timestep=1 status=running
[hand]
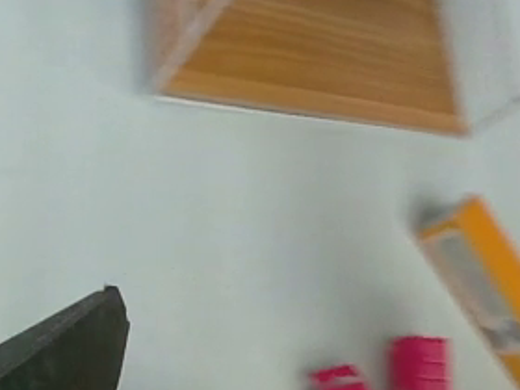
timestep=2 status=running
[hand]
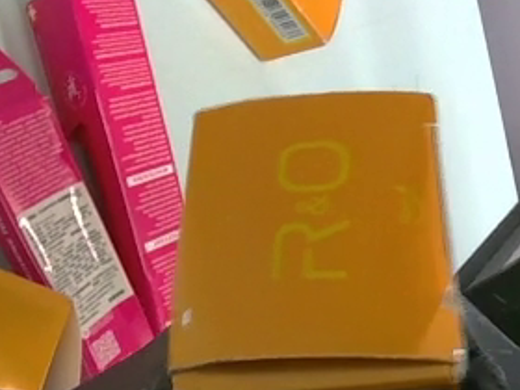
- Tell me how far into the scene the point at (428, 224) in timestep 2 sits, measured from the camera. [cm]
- 10.2 centimeters.
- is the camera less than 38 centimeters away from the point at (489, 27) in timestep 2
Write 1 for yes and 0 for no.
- 0
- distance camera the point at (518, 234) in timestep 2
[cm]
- 77.2 centimeters.
